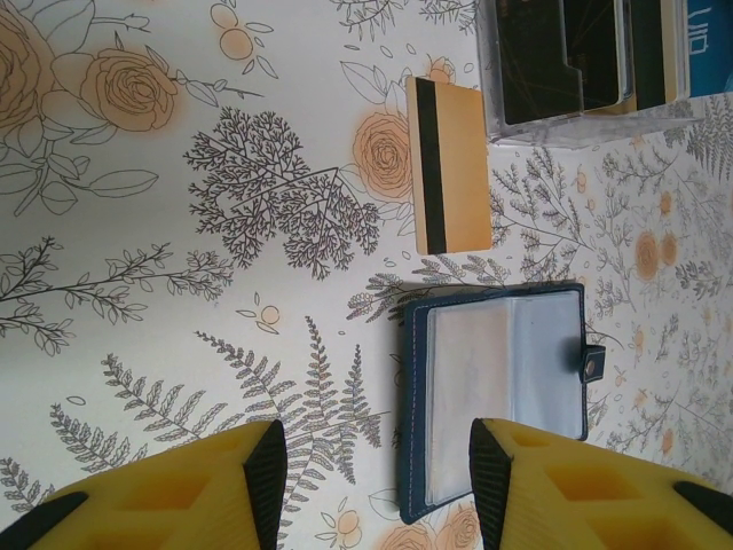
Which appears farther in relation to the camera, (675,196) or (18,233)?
(675,196)

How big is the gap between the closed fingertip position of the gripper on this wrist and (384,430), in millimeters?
118

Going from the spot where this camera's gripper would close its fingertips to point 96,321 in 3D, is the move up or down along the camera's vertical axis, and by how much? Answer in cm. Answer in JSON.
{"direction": "up", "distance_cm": 2.0}

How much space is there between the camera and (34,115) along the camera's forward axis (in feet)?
0.431

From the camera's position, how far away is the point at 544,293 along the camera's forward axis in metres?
0.262

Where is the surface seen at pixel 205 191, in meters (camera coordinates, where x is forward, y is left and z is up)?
(0.160, 0.059, 0.030)

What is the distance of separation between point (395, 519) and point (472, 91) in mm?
220

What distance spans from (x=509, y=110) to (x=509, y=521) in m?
0.221

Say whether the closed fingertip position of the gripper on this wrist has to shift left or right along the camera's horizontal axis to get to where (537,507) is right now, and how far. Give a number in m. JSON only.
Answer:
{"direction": "right", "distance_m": 0.020}

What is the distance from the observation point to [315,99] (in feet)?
0.604

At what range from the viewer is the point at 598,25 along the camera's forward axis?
0.717ft

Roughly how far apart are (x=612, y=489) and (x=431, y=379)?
141 millimetres

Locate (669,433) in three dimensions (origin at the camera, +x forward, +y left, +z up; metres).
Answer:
(0.381, -0.258, -0.136)

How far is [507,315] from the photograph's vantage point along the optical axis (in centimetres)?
24.2

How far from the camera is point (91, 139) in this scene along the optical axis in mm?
139

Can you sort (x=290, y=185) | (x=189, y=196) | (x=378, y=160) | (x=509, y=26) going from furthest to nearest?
(x=509, y=26), (x=378, y=160), (x=290, y=185), (x=189, y=196)

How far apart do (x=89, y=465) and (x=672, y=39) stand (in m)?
0.305

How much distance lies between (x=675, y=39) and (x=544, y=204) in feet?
0.332

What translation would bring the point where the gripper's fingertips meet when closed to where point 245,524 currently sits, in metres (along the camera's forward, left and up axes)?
(-0.026, 0.021, -0.004)

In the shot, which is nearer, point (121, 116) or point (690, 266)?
point (121, 116)

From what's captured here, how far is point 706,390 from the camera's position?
42.6 centimetres

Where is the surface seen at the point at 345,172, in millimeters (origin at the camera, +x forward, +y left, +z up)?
(193, 11, 45)

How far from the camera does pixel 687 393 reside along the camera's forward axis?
1.318ft

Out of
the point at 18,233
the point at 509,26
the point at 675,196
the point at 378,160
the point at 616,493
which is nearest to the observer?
the point at 616,493

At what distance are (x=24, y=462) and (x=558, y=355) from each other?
25.6cm

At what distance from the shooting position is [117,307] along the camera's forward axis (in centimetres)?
14.4

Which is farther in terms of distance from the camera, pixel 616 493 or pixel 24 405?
pixel 24 405
